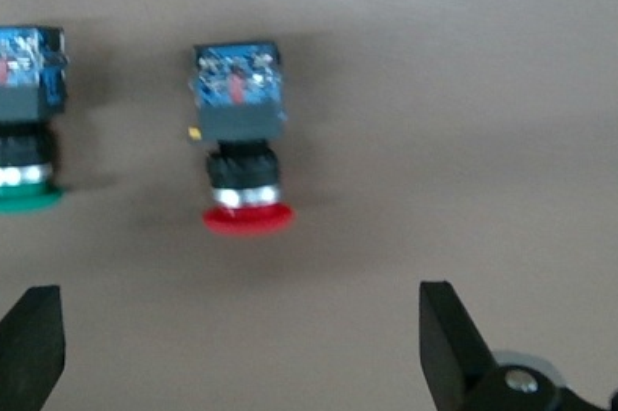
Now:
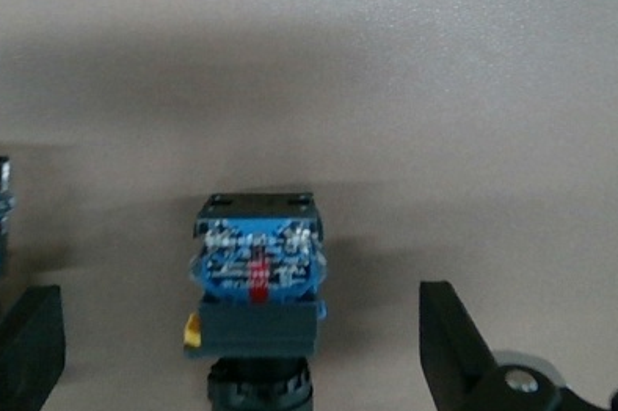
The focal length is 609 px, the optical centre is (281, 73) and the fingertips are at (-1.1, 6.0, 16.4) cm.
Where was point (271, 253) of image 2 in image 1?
[242, 69]
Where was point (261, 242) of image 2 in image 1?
[235, 62]
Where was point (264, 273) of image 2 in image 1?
[239, 83]
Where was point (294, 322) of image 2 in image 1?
[261, 115]
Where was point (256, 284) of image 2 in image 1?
[234, 91]
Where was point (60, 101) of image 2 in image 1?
out of view
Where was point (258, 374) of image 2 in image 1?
[238, 153]
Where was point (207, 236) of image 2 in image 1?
[200, 59]
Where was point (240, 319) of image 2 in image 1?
[225, 114]
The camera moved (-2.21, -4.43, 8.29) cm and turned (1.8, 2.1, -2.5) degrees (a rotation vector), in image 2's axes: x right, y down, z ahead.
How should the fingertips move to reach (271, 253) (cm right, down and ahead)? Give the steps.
In image 1: (242, 69)
Lens distortion: small
Corrected for the turn = (242, 69) rotated by (-1.8, -2.1, 2.5) degrees = (219, 86)
Shift in y = 86 - 253 = -167 px
Pixels from centre = 86 - 73 = 13 px
Depth = (focal length * move down - pixels from centre * move ahead) / shift = (609 * (-4.43) - 13 * 8.29) / (-167) = (-2697.87 - 107.77) / (-167) = -2805.64 / (-167) = 16.8 cm
Right of the camera = (x - centre x) * depth / focal length = (271 - 281) * 16.8 / 609 = -0.3 cm
Down from the camera = (y - centre y) * depth / focal length = (253 - 73) * 16.8 / 609 = 5.0 cm
Offset = (right, down, depth) - fingertips = (-0.3, 5.0, 16.8) - (-1.1, 6.0, 16.4) = (0.8, -1.0, 0.4) cm
Would the fingertips close on that exact spot? maybe
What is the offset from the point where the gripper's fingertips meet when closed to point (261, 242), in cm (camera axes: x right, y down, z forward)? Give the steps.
In image 1: (235, 62)
Lens distortion: small
Corrected for the turn = (235, 62) rotated by (-1.8, -2.1, 2.5) degrees = (213, 79)
Shift in y = 79 - 242 = -163 px
Pixels from centre = 79 - 73 = 6 px
Depth = (focal length * move down - pixels from centre * move ahead) / shift = (609 * (-4.43) - 6 * 8.29) / (-163) = (-2697.87 - 49.74) / (-163) = -2747.61 / (-163) = 16.9 cm
Right of the camera = (x - centre x) * depth / focal length = (261 - 281) * 16.9 / 609 = -0.6 cm
Down from the camera = (y - centre y) * depth / focal length = (242 - 73) * 16.9 / 609 = 4.7 cm
Offset = (right, down, depth) - fingertips = (-0.6, 4.7, 16.9) - (-1.1, 6.0, 16.4) = (0.5, -1.3, 0.5) cm
Would the fingertips close on that exact spot? maybe
